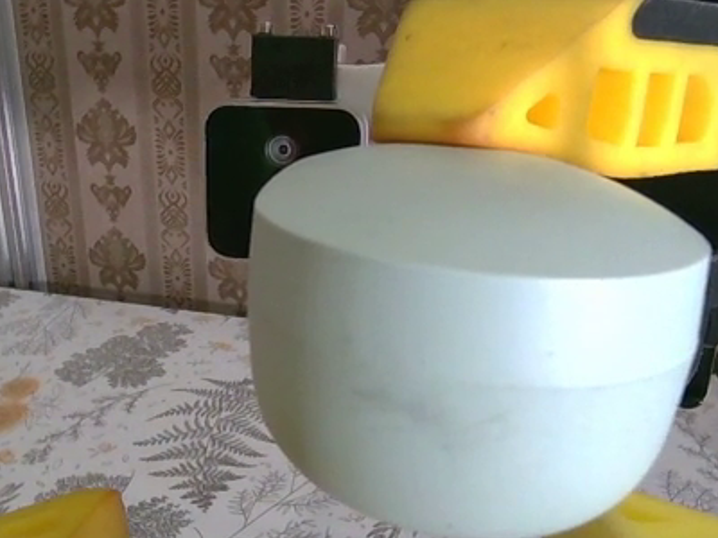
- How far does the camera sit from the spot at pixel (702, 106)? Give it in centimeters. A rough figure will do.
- 11 cm or so.
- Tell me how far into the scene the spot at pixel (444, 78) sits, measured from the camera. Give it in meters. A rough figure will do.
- Its depth is about 0.09 m.
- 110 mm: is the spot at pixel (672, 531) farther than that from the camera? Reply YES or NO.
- NO
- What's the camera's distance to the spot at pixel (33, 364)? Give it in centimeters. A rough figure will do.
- Roughly 57 cm.
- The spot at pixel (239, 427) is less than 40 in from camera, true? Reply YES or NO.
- YES
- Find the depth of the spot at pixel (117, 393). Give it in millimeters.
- Estimated at 534 mm.
